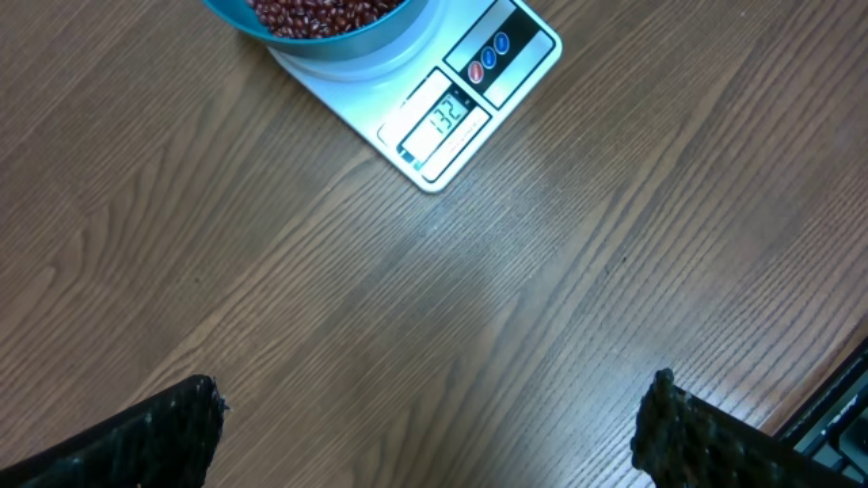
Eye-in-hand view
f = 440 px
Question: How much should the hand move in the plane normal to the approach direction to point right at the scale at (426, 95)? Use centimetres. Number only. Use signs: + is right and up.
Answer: -0.7, 2.9

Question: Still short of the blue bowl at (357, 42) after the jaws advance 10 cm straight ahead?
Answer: Yep.

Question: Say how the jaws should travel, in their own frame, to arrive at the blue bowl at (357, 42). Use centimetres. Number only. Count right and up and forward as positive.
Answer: -4.6, 6.6, 21.4

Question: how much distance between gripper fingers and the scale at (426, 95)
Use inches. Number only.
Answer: 10.5

